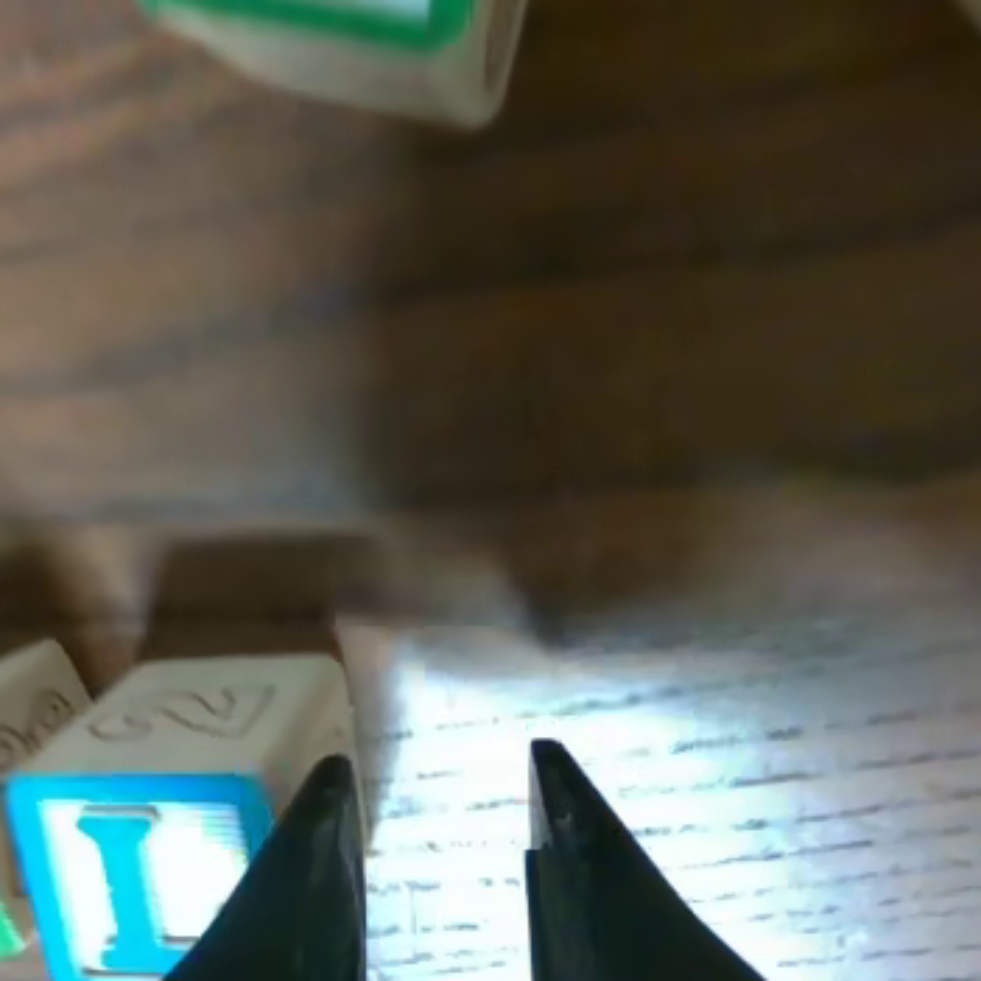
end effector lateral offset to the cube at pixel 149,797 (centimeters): left: 2.7
